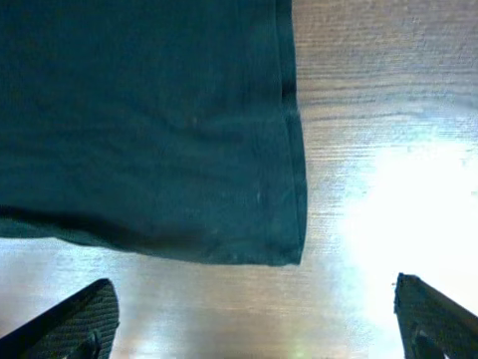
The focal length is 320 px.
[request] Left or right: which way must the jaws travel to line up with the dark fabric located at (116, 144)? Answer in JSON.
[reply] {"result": "left"}
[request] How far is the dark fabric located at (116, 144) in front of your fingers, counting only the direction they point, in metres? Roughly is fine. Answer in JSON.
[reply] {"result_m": 0.15}
